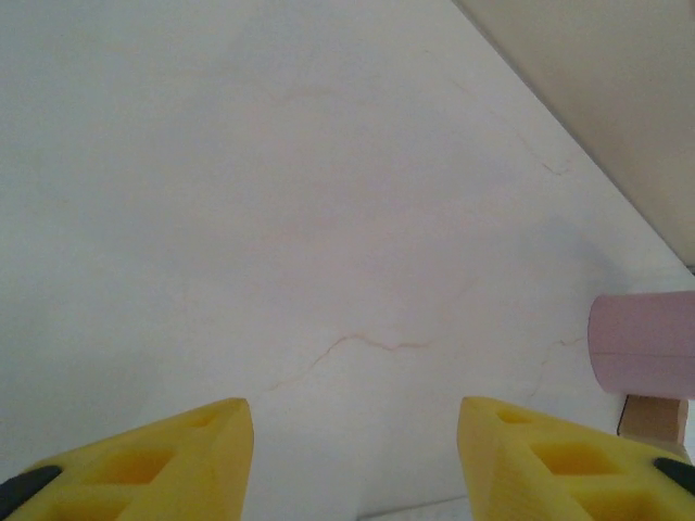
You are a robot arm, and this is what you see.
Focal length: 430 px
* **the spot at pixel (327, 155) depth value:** 25 centimeters
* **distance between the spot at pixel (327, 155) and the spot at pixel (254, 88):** 5 centimeters
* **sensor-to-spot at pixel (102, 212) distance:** 17 centimeters
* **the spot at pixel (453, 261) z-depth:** 31 centimeters
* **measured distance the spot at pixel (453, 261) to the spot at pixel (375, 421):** 13 centimeters
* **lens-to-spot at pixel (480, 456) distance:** 8 centimeters
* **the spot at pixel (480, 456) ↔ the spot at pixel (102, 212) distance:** 16 centimeters
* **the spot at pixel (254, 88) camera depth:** 22 centimeters
